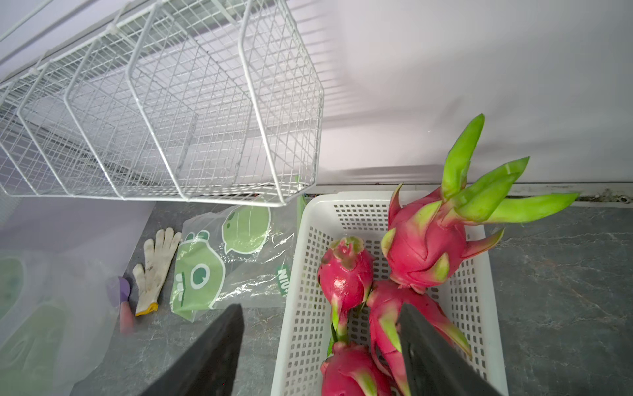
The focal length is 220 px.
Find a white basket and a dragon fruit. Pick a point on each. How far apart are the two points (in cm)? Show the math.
White basket: pixel (344, 213), depth ≈ 39.6 cm
Dragon fruit: pixel (352, 377), depth ≈ 27.1 cm
Offset across the image ≈ 17.6 cm
Depth offset = 39.6 - 27.1 = 12.5 cm
Distance = √(offset across the image² + depth offset²) = √(17.6² + 12.5²) = 21.6 cm
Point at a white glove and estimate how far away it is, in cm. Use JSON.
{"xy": [159, 254], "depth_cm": 62.4}
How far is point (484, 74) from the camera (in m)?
0.235
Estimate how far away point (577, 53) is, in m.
0.200
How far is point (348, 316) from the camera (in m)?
0.383
